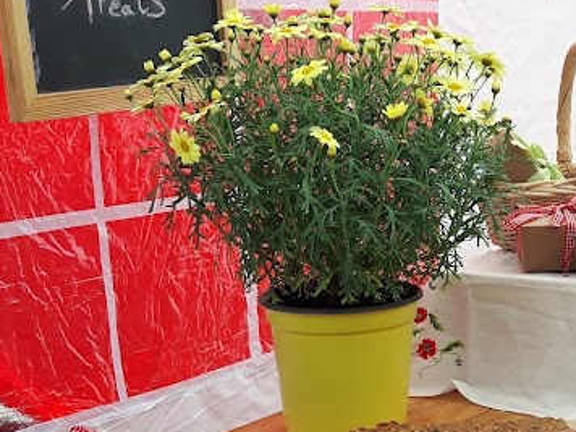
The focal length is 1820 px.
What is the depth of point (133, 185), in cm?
208.8
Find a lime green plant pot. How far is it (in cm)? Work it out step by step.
Pixel: (342, 366)
Edge pixels: (283, 410), (419, 296)
Span in the image = √((419 - 283)² + (410 - 296)²) = 177 px
Real span ≈ 16.6 cm
Distance = focal length × real span / span in the image = 1820 × 16.6 / 177 = 170.7 cm
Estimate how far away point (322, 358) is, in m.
1.696
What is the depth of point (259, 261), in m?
1.675
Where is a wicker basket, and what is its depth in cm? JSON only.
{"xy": [563, 143], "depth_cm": 207.7}
